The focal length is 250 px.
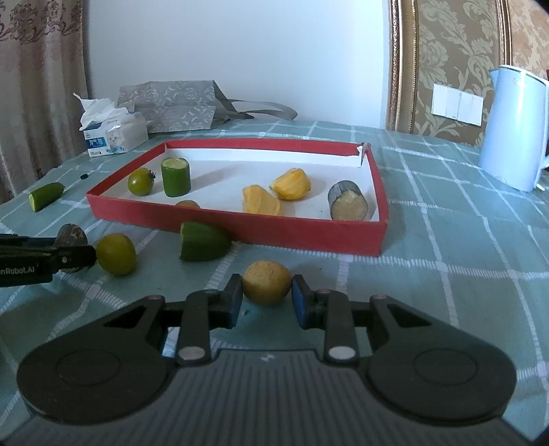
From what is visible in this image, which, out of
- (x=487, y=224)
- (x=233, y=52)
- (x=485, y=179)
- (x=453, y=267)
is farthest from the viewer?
(x=233, y=52)

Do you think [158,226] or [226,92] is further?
[226,92]

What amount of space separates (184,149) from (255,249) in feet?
0.844

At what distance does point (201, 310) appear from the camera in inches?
3.16

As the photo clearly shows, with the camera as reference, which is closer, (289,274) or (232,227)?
(289,274)

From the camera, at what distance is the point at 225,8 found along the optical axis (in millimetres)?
625

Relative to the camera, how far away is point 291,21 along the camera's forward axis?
61.2 centimetres

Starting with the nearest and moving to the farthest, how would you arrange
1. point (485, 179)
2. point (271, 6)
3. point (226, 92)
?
point (485, 179) → point (271, 6) → point (226, 92)

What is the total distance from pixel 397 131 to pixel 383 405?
2.161 ft

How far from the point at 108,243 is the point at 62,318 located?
0.250ft

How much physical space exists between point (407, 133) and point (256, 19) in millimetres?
571

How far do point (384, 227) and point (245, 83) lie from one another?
74.7cm

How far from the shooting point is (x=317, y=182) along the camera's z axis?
0.999 ft

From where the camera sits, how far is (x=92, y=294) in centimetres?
16.7

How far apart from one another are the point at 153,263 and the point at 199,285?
51mm

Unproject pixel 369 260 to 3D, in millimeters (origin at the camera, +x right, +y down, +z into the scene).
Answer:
(83, 35, 196)

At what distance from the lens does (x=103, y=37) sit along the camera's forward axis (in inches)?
29.60

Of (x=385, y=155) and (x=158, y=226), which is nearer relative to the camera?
(x=158, y=226)

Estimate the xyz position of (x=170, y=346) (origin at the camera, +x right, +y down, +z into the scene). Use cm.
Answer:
(-5.4, 7.2, 12.3)

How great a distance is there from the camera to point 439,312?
14.3 centimetres

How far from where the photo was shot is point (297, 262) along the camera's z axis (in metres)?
0.199

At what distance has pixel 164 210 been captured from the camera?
0.723 feet

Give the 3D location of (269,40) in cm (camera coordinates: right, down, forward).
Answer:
(0.9, -55.4, 66.1)
